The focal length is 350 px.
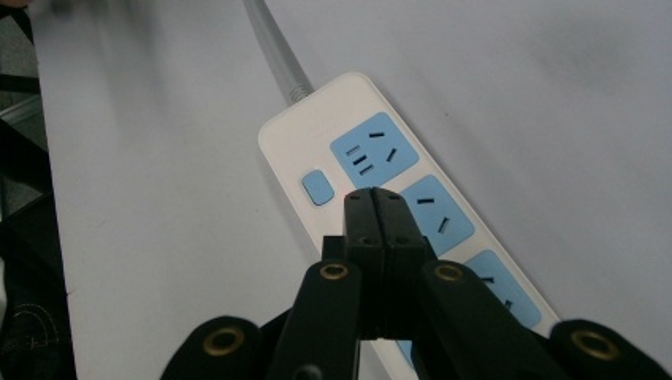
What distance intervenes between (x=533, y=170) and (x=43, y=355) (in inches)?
15.73

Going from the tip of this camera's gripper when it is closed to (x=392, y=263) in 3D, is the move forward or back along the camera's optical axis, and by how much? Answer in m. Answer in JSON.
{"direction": "back", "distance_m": 0.041}

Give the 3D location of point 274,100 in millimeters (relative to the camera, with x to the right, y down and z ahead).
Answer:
(-41, -60, 231)

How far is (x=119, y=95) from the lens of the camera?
0.261 metres

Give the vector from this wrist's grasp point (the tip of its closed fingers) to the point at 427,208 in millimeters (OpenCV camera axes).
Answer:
(33, 2, 46)

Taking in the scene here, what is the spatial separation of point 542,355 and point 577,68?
8.12 inches

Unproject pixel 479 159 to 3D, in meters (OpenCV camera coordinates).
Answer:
(0.080, -0.017, 0.191)

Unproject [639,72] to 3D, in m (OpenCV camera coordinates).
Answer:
(0.167, -0.065, 0.188)

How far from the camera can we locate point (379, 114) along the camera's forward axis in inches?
7.03

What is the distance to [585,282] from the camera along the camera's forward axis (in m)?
0.162

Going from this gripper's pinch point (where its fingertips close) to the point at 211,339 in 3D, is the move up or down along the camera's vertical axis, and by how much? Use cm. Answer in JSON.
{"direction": "down", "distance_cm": 1.7}

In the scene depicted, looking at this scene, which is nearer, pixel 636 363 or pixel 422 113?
pixel 636 363

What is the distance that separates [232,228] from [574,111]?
20.6 centimetres

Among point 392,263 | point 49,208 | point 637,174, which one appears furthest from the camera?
point 49,208

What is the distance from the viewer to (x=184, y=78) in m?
0.253

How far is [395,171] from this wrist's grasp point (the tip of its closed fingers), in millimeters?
60

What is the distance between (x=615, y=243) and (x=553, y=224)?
0.027m

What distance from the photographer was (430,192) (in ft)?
0.527

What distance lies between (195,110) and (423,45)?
161 mm

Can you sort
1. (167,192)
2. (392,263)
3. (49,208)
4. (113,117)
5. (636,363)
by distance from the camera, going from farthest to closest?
(49,208) > (113,117) > (167,192) > (392,263) > (636,363)

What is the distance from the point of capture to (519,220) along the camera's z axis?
177mm

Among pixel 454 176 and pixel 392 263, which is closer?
pixel 392 263

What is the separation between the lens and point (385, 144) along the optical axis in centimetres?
17.3

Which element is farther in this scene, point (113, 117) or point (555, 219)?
point (113, 117)

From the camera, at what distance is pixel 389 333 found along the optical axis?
0.244ft

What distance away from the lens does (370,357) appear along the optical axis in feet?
0.559

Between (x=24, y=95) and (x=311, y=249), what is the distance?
1596 mm
